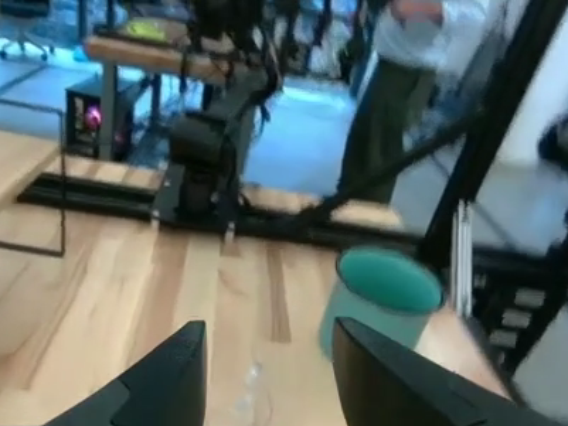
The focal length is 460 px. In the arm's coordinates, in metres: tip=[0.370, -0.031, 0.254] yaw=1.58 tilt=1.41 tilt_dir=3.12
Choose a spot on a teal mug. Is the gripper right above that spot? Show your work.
Teal mug: pixel (370, 299)
Spot straight below the gripper: below the image
Offset right in the image ≈ 0.150 m
Offset up in the image ≈ 0.271 m
Image right, in the arm's axes = (cos(yaw), sin(yaw)) = (cos(1.58), sin(1.58)) = (-0.009, 1.000)
Image up, in the arm's axes = (-sin(yaw), cos(yaw)) = (-1.000, -0.009)
Move = offset right * image right + offset up * image up = 0.150 * (-0.009, 1.000) + 0.271 * (-1.000, -0.009) = (-0.272, 0.148) m
New position = tip + move = (0.370, -0.031) + (-0.272, 0.148) = (0.098, 0.117) m
Length of the move = sqrt((-0.272)^2 + 0.148^2) = 0.310 m
Lined up (within 0.02 m)? 0.310 >= 0.02, so no
